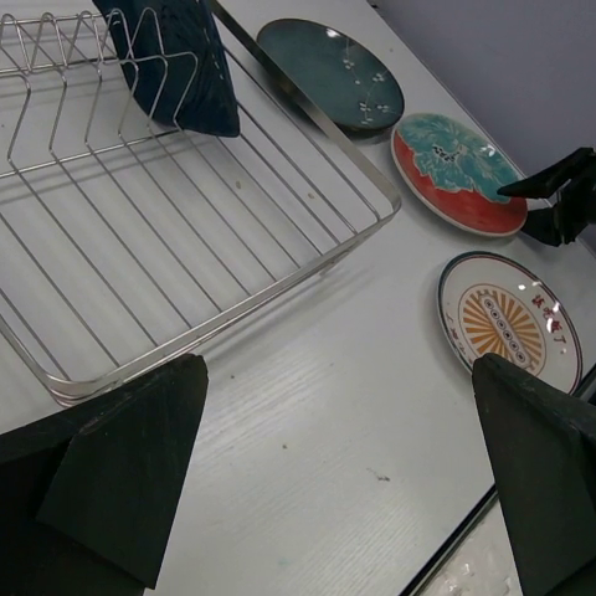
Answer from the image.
### How much more forward travel do the fingers need to be level with the rack at 122,236?
22.0 centimetres

### Which way to the rack at 122,236 from the tool tip, left or right?
Left

